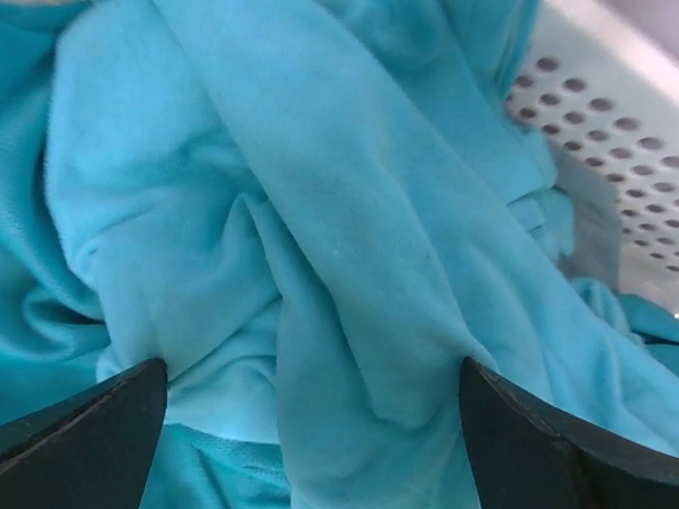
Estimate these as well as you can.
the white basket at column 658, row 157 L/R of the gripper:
Right
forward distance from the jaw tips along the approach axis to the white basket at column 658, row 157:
3.1 inches
